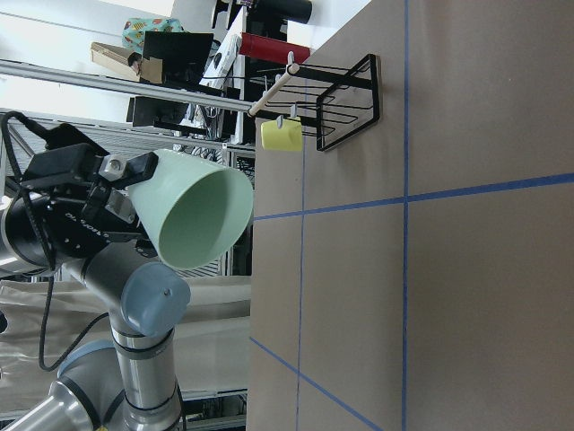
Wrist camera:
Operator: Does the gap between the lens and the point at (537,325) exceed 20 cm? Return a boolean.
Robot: True
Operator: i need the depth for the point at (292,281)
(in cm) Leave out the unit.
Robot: 110.6
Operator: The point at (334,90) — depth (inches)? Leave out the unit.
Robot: 36.7
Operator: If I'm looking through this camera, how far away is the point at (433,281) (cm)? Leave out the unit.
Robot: 62.4
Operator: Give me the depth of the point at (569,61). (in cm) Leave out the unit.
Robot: 44.7
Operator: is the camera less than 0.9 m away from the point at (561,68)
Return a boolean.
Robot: True
